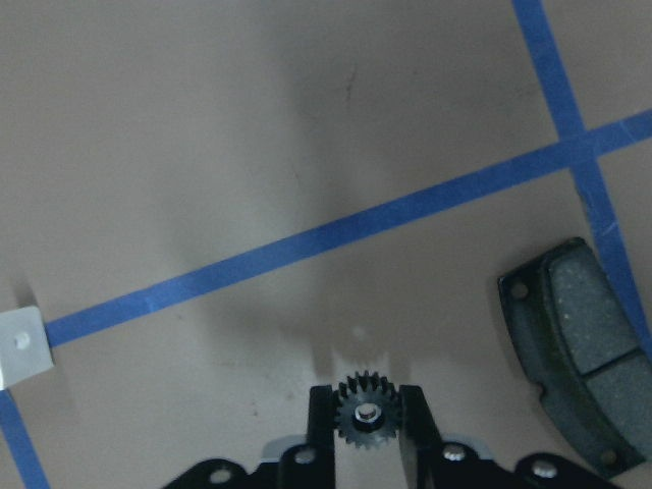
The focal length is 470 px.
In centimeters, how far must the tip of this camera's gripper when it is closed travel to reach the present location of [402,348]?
3.3

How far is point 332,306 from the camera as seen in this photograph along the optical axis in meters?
0.182

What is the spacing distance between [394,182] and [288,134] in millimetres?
44

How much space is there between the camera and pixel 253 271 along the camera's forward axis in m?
0.181

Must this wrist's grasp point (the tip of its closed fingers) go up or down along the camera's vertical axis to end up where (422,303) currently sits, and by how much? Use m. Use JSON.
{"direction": "up", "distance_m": 0.036}

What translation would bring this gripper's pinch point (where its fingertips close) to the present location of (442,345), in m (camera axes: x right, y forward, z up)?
(0.031, 0.022, 0.019)

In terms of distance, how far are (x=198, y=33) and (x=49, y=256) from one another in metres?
0.103

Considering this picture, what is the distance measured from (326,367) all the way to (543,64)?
0.456ft

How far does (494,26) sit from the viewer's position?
172 millimetres

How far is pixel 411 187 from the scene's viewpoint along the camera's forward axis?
177 millimetres

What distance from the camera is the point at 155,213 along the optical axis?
0.181 m

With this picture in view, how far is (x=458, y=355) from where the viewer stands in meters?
0.182

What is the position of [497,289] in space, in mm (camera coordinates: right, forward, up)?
(64, 179, -17)

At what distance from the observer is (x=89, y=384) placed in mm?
187

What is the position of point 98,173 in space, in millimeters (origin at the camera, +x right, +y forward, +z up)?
(-88, 180, 28)

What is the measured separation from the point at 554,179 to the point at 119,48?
0.169 m

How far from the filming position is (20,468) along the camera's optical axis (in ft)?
0.625

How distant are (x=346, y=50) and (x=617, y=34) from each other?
0.098 meters

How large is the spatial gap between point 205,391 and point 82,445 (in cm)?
5.5

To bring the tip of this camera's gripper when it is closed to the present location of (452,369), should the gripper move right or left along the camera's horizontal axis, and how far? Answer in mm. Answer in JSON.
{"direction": "right", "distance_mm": 36}

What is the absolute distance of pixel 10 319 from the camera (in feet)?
0.558

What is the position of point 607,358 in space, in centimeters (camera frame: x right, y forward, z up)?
(10.1, 17.0, -4.0)
